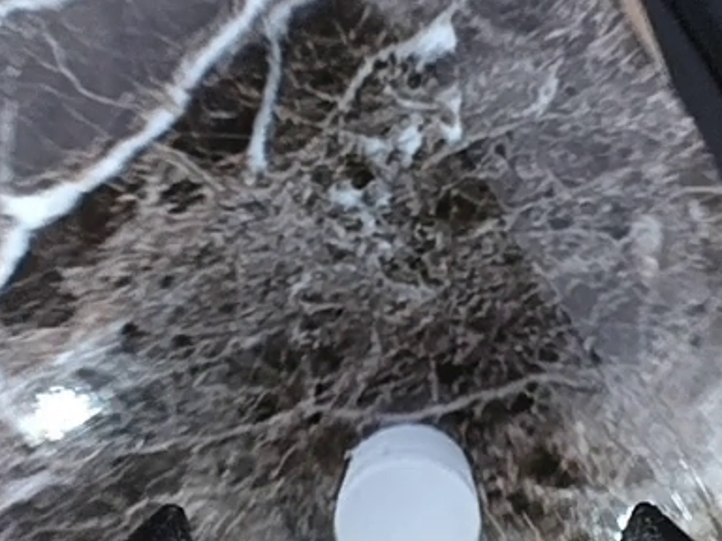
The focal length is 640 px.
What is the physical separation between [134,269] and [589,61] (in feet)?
0.314

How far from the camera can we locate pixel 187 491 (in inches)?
4.85

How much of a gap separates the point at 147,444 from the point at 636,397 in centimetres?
9.6

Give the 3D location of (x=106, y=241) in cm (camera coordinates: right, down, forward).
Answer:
(-5.0, -0.5, 12.1)

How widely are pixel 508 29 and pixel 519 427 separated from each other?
0.245 ft

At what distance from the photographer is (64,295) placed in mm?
122

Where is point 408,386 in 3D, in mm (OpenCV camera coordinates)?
(9, 21, 118)

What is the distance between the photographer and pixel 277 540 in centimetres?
12.2

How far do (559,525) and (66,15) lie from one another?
0.144 meters

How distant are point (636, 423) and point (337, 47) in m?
0.092

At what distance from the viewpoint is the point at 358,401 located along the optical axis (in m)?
0.119

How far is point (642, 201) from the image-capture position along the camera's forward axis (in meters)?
0.112

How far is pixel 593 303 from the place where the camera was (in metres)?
0.114

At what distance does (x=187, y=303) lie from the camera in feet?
0.394

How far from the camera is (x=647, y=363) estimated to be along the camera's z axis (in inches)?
4.49

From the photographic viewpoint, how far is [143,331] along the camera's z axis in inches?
4.77

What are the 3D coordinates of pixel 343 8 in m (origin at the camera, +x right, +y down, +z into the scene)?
(-0.004, -0.049, 0.114)
